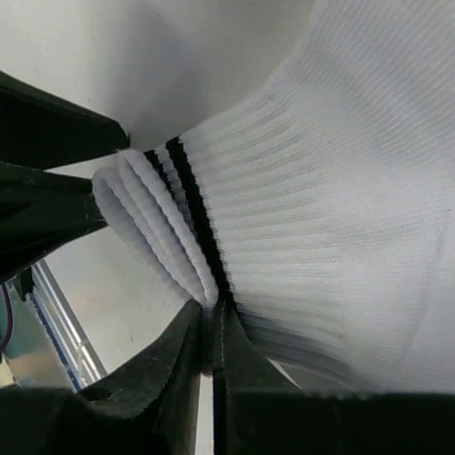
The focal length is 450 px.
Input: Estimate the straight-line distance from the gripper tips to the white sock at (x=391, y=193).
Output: 8 centimetres
